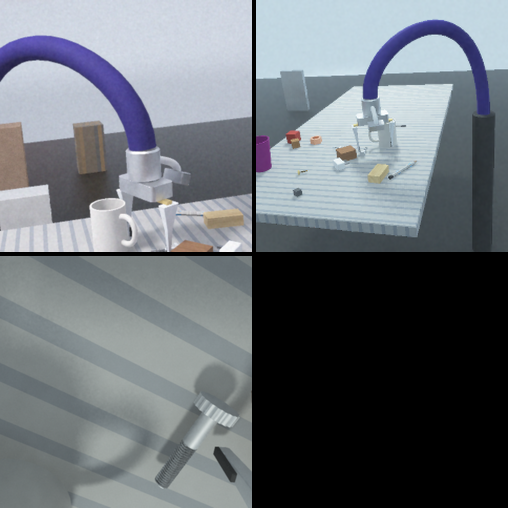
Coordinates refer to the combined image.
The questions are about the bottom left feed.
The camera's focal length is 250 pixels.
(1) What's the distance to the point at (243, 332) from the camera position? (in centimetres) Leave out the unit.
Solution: 10.9
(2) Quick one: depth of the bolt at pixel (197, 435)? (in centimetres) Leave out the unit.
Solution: 11.2
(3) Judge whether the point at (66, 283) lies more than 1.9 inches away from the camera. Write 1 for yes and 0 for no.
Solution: 1
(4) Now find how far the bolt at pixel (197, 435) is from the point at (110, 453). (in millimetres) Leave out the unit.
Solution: 45
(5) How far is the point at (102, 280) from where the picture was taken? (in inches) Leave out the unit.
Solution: 3.9
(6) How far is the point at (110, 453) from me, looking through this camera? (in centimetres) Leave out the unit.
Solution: 12.9
